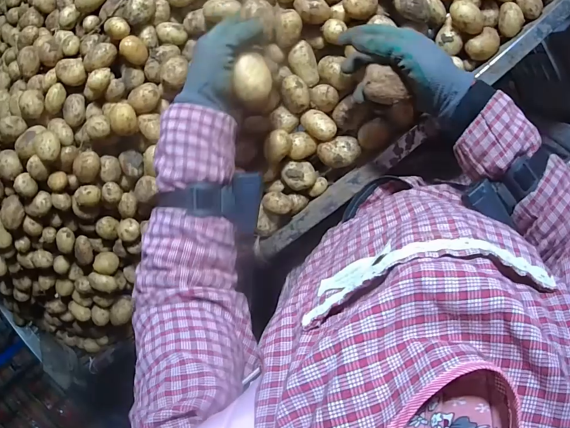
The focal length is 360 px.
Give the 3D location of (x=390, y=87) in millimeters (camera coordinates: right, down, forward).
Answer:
(118, -137, 365)

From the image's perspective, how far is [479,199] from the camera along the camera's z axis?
33.2cm

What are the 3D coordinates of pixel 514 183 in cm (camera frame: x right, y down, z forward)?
(23.9, -3.1, 31.8)

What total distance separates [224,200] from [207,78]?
140 mm

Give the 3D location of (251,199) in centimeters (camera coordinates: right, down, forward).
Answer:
(-3.7, -1.6, 39.8)

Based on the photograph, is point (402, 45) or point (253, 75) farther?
point (253, 75)

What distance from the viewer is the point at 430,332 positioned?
7.39 inches

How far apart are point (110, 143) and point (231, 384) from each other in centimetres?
46.1

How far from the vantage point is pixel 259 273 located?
0.611 metres

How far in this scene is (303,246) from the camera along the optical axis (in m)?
0.577

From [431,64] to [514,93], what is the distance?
1219 millimetres

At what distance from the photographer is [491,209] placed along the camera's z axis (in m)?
0.332

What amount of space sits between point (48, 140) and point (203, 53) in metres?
0.309

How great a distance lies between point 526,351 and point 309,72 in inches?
18.34

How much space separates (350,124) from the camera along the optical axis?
1.709ft

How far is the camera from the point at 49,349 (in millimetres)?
1054

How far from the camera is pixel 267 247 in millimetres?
601

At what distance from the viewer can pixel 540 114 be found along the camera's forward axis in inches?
42.34

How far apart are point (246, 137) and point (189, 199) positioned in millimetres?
197
